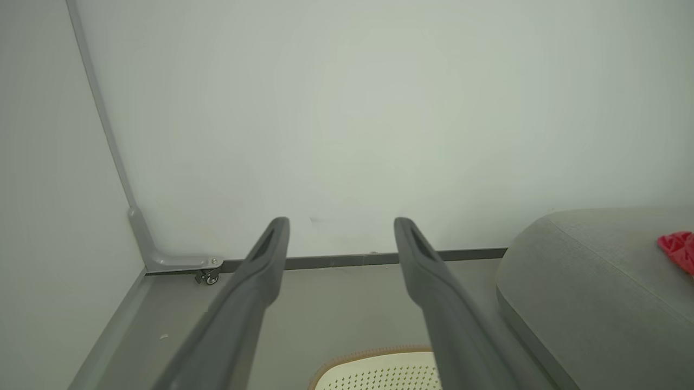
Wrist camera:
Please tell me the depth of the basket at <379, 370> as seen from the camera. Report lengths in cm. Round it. 49 cm
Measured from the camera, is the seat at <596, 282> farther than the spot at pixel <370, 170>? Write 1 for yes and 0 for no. 0
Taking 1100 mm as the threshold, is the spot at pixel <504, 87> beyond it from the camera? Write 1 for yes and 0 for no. 0
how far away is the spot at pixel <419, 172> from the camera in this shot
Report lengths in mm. 793 mm
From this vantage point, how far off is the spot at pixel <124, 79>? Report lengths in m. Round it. 0.59 m
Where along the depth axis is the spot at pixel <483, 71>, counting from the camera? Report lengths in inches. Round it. 27 in
